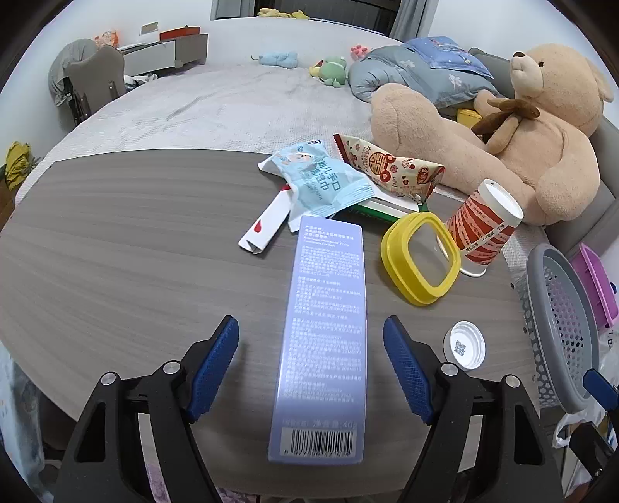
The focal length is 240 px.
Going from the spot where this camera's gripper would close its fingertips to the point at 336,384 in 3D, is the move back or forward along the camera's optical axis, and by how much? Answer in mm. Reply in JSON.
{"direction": "back", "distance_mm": 28}

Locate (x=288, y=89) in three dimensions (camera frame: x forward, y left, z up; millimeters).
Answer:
(765, 92, 703)

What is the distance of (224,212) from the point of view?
195mm

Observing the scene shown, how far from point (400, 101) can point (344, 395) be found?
51.8 centimetres

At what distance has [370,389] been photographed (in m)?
0.131

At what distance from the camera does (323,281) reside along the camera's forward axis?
0.442 ft

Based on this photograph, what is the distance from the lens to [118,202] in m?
0.183

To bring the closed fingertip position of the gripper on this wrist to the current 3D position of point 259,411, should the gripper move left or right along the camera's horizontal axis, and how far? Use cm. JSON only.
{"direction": "left", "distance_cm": 2.9}

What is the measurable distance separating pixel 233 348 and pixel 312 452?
0.062 metres

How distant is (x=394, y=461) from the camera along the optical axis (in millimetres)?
103

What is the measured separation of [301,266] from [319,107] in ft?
2.455

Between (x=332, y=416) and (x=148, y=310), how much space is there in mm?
134

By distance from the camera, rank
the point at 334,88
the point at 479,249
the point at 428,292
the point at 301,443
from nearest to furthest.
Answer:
the point at 301,443 < the point at 428,292 < the point at 479,249 < the point at 334,88

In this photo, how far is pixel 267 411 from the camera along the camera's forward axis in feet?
0.377

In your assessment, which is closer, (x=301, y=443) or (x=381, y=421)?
(x=301, y=443)

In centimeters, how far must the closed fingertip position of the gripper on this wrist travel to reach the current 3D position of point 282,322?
2.6

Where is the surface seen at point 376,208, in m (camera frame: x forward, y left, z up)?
(0.189, -0.054, 0.046)

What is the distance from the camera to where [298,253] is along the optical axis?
143 mm

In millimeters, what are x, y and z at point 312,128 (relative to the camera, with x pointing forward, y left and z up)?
(546, -5, 351)

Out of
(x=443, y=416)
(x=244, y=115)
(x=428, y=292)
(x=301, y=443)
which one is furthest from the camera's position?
(x=244, y=115)

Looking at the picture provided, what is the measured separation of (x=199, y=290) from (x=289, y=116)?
607 mm

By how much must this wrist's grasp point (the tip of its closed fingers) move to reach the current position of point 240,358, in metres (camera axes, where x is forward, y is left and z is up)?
(0.000, 0.042, -0.022)

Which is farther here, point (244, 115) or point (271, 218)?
point (244, 115)

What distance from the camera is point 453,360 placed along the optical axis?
0.468ft

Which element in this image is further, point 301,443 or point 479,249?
point 479,249

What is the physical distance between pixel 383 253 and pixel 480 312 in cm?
11.9

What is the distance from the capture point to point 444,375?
0.069 metres
